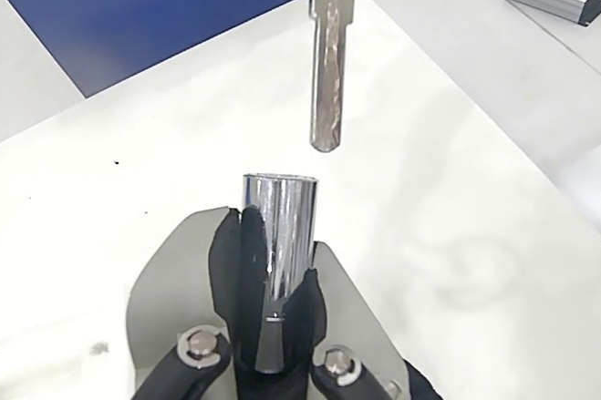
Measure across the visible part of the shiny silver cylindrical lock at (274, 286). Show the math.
Physical size: about 4.9 cm
Opposite edges: (270, 373), (280, 175)
Size in pixels = sqrt((280 - 270)^2 + (373 - 175)^2) = 198 px
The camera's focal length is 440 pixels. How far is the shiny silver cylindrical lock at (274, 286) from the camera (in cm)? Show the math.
Depth = focal length * physical size / size in pixels = 440 * 4.9 / 198 = 10.9 cm
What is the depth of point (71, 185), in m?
0.50
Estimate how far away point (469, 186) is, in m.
0.37
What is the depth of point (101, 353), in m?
0.35
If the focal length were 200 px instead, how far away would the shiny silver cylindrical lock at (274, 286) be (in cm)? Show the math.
Depth = focal length * physical size / size in pixels = 200 * 4.9 / 198 = 4.9 cm
